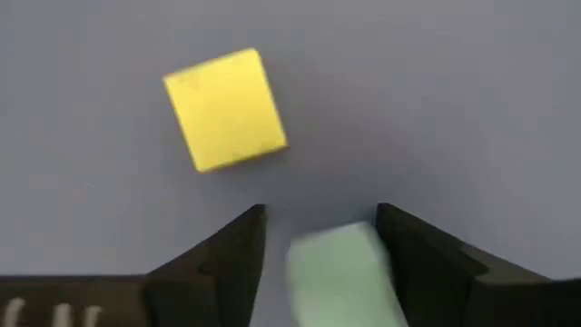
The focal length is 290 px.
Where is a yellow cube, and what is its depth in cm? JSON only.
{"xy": [227, 110], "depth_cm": 9.1}
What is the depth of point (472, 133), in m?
0.105
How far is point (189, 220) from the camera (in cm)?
11.3
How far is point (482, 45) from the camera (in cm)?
9.9
